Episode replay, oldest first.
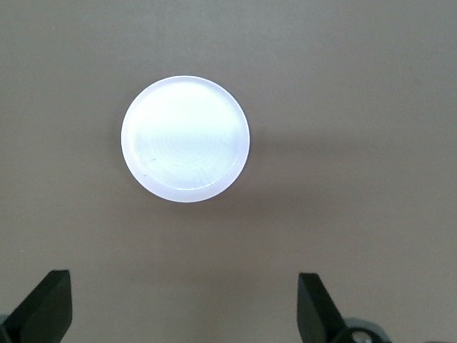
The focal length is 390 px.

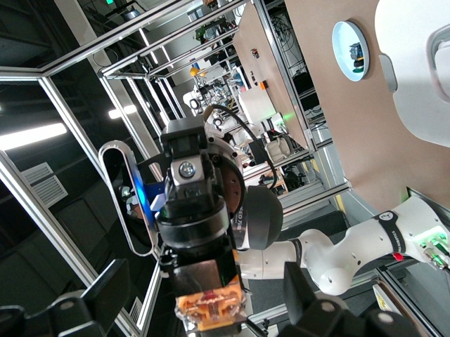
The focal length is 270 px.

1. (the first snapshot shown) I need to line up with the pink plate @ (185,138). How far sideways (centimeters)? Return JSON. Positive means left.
{"left_cm": 2.6}
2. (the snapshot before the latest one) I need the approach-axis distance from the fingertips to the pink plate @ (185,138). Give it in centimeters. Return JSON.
{"value_cm": 41.2}
